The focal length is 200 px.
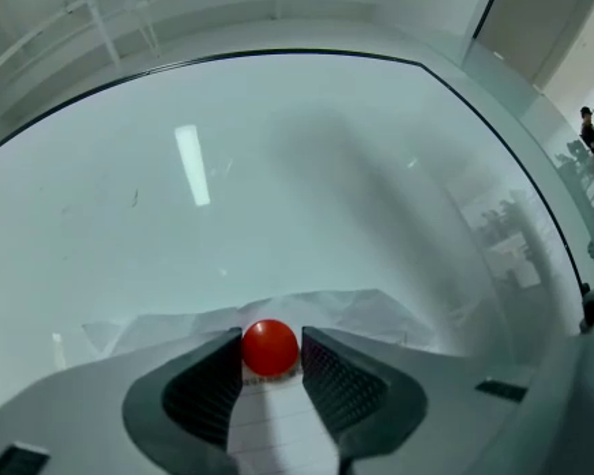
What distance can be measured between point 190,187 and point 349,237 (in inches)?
4.57

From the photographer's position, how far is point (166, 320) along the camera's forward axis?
9.7cm

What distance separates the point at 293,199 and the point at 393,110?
189 mm

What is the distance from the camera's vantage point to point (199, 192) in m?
0.129

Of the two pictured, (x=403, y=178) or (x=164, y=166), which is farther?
(x=403, y=178)

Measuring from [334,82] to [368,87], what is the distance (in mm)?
49

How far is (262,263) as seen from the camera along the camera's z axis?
121mm

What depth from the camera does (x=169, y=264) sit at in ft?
0.356

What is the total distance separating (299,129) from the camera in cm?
17.0

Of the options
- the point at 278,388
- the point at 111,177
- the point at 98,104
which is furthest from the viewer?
the point at 98,104

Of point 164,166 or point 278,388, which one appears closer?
point 278,388

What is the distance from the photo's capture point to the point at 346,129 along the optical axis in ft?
0.597

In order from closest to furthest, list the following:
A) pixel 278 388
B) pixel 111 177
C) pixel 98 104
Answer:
pixel 278 388 < pixel 111 177 < pixel 98 104

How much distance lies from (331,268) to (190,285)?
8.6 centimetres

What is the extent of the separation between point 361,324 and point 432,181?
5.89 inches

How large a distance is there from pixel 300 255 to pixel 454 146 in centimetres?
25.2

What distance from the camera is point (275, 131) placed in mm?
163

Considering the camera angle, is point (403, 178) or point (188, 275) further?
point (403, 178)

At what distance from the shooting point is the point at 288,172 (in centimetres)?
14.9

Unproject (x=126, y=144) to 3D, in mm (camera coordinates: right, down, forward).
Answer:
(-146, -80, 131)

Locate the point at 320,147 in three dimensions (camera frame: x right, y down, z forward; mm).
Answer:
(21, -76, 165)

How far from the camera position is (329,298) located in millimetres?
121

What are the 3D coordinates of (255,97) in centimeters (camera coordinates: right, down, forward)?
(-3.9, -14.2, 17.8)
